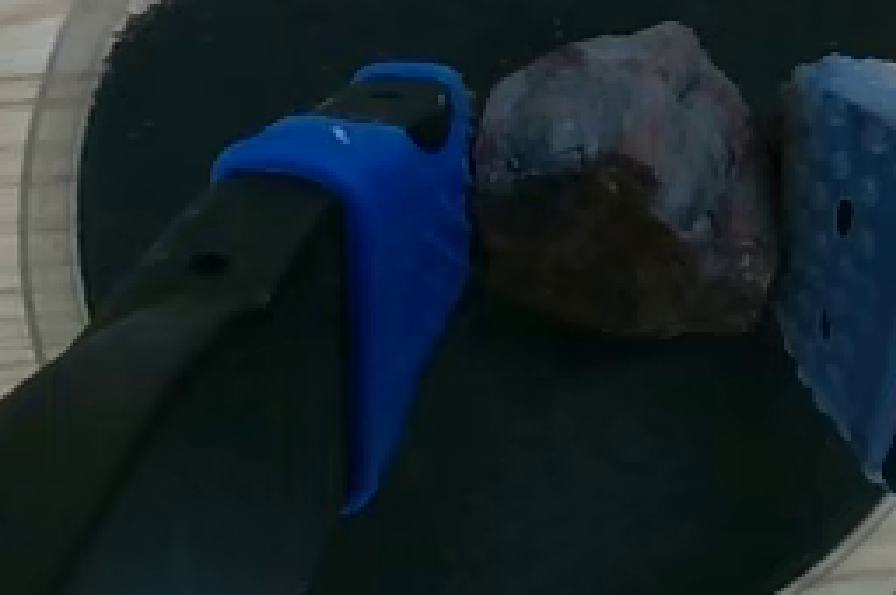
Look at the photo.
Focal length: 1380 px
Prompt: How wide is the mineral from the gripper's point of view?
A) 3.0 centimeters
B) 5.1 centimeters
Response: A) 3.0 centimeters

Prompt: How far back from the lens is the mineral?
A) 30.5 centimeters
B) 19.8 centimeters
C) 12.9 centimeters
Response: C) 12.9 centimeters

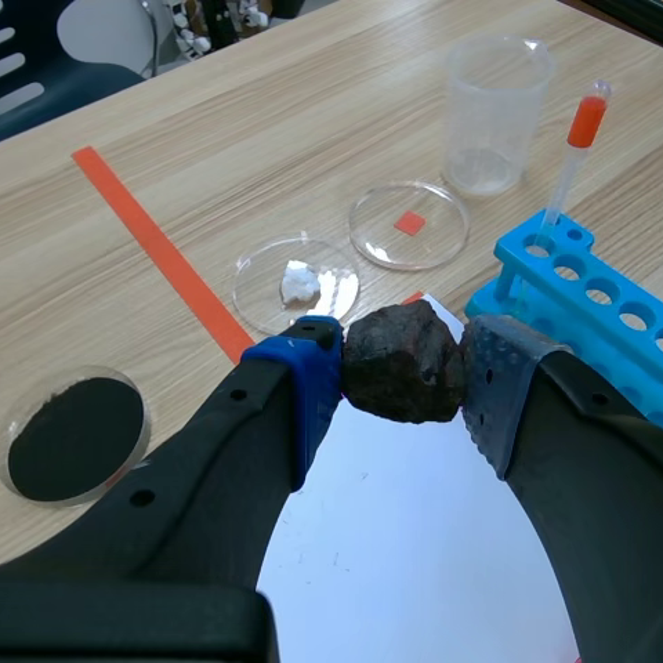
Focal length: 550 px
Prompt: How far back from the lens is the white paper sheet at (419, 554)?
A) 93.4 centimeters
B) 28.8 centimeters
C) 51.9 centimeters
Response: B) 28.8 centimeters

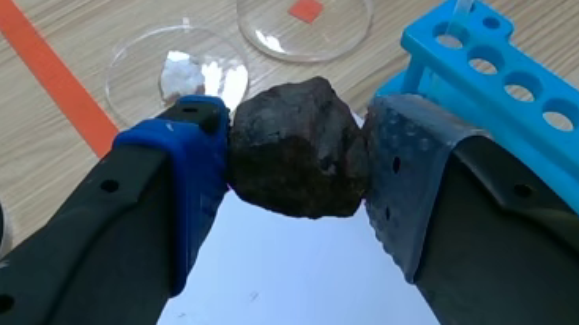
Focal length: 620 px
Prompt: How far back from the lens is the dark mineral?
A) 70.5 centimeters
B) 40.0 centimeters
C) 22.7 centimeters
D) 12.9 centimeters
Response: D) 12.9 centimeters

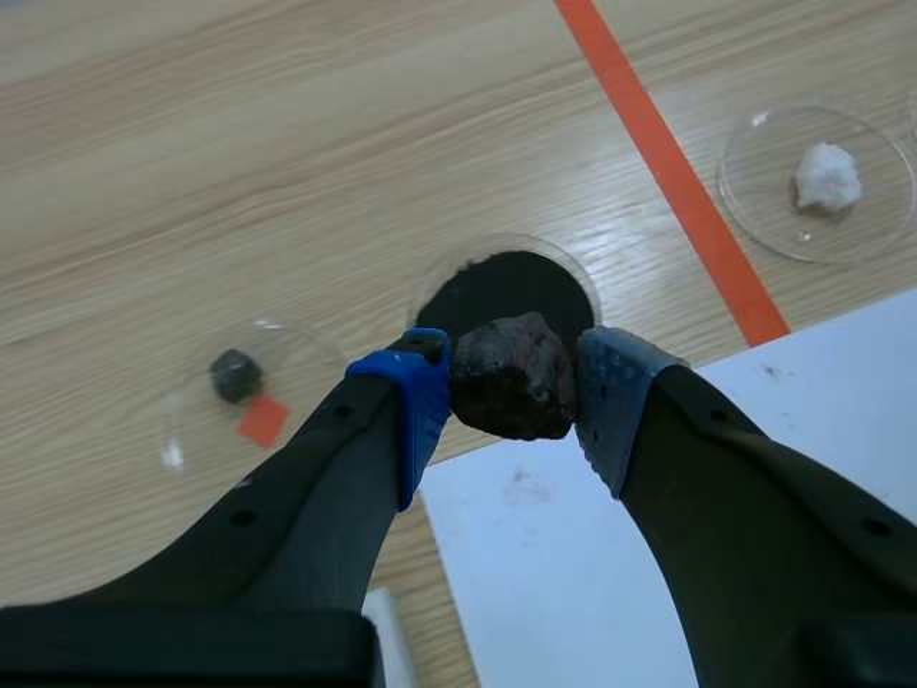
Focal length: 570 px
Prompt: How far back from the lens is the mineral?
A) 38.5 centimeters
B) 12.9 centimeters
C) 22.3 centimeters
Response: B) 12.9 centimeters

